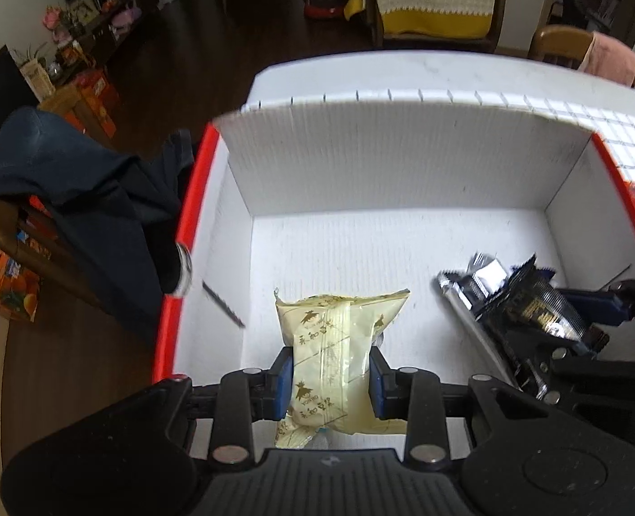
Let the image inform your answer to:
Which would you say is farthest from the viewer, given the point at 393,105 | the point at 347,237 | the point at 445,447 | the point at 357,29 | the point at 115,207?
the point at 357,29

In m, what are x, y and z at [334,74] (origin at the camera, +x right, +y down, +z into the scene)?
(0.021, -0.239, 0.392)

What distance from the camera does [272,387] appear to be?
0.104 metres

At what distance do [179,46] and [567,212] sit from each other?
2795mm

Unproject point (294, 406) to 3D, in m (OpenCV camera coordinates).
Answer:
(-0.010, 0.062, 0.132)

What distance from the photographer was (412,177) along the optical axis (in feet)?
0.805

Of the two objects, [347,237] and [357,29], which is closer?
[347,237]

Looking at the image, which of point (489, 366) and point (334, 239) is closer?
point (489, 366)

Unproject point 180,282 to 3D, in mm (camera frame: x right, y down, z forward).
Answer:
(-67, 11, 156)

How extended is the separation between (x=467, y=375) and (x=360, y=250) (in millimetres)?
125

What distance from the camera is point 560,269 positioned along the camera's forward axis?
0.777 feet

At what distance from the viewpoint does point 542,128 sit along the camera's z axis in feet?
0.612

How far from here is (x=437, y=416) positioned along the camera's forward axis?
7.1 centimetres

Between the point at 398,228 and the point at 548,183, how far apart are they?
0.140 meters

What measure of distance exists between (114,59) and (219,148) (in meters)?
3.262

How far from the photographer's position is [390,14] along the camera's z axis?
4.746ft

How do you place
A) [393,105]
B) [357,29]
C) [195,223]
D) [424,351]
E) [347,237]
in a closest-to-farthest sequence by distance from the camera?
[195,223]
[393,105]
[424,351]
[347,237]
[357,29]

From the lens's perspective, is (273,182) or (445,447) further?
(273,182)

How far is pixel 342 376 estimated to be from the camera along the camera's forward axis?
130 mm

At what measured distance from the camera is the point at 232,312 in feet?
0.718

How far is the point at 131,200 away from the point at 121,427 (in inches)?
26.48

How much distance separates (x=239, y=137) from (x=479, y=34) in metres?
2.030

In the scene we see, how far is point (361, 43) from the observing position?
1760 millimetres
